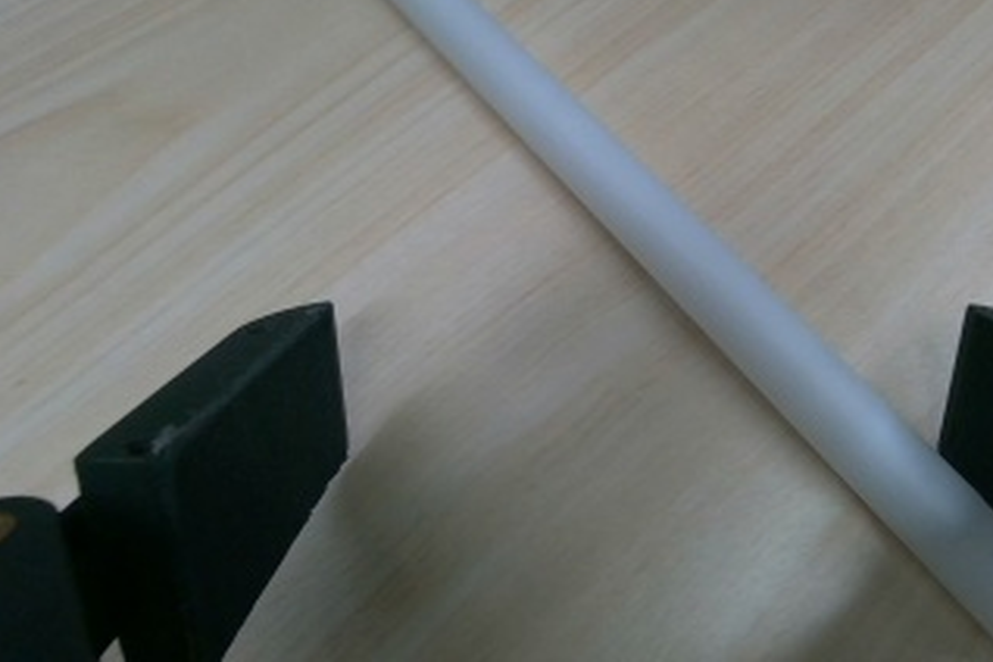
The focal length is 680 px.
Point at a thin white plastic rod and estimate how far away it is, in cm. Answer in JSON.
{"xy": [913, 488], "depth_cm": 8.8}
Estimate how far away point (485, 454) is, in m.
0.101
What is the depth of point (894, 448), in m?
0.094
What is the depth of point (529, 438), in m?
0.102
